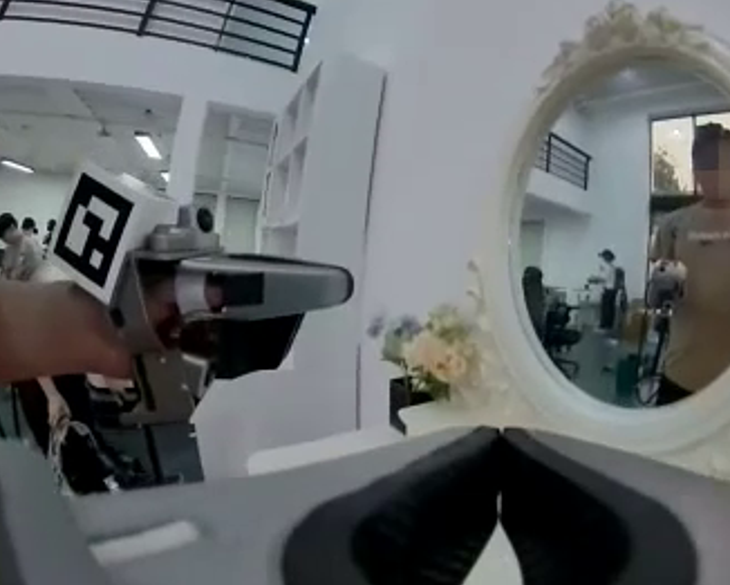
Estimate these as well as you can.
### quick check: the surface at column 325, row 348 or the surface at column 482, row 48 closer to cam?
The surface at column 482, row 48.

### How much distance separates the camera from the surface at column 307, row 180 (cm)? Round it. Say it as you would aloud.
One hundred twenty-six centimetres.

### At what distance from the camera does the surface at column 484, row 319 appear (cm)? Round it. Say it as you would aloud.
Sixty-six centimetres.

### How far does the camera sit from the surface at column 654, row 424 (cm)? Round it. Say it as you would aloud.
Thirty-four centimetres.

